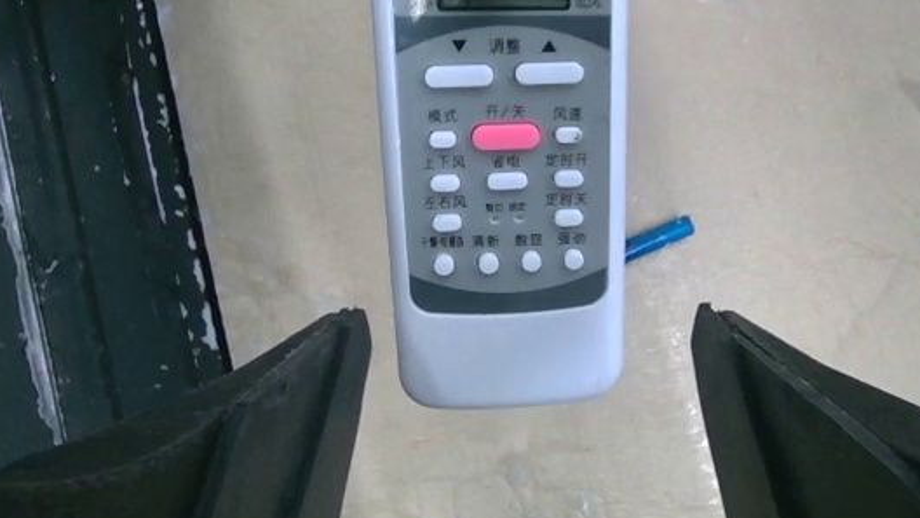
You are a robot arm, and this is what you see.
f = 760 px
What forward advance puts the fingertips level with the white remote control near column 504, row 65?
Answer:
Looks like 42 millimetres.
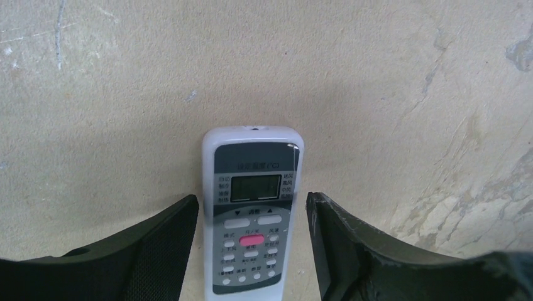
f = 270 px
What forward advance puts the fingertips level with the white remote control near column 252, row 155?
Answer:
Looks like 11 millimetres.
